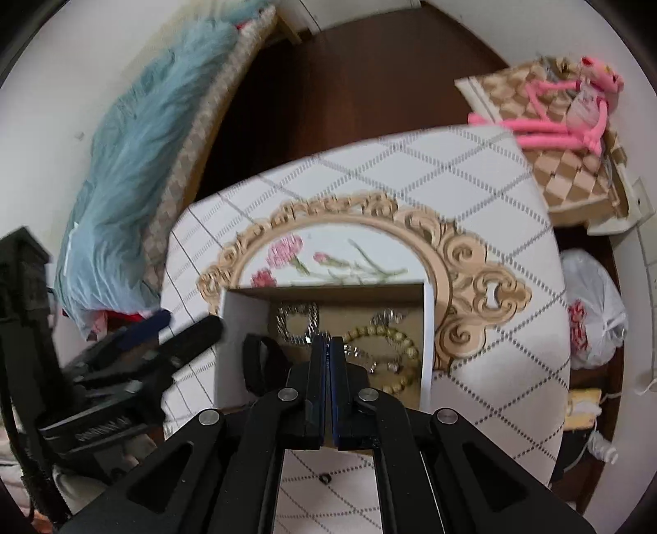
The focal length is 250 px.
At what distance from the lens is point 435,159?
236 mm

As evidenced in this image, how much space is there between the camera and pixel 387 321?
222mm

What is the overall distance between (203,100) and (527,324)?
95.0 centimetres

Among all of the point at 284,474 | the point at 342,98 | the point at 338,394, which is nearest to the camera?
the point at 338,394

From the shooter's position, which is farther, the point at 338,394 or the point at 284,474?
the point at 284,474

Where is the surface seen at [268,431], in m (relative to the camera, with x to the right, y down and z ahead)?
(-0.017, 0.044, 0.062)

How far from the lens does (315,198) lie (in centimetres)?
29.3

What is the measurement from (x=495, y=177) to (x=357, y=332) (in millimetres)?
213

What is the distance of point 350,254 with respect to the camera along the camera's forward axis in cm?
25.6

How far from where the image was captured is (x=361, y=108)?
0.882 metres

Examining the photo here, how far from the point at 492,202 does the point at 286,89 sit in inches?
57.19

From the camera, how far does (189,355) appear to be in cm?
11.5

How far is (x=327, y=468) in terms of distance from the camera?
0.211 m

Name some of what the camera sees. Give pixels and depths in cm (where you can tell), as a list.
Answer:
- plastic bag (591, 316)
- box (242, 329): 23.9 cm
- silver chain (298, 323)

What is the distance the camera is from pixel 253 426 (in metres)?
0.064

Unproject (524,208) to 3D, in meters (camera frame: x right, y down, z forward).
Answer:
(0.194, -0.070, 0.184)

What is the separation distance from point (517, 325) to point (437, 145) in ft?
0.681

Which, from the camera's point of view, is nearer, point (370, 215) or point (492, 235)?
point (492, 235)
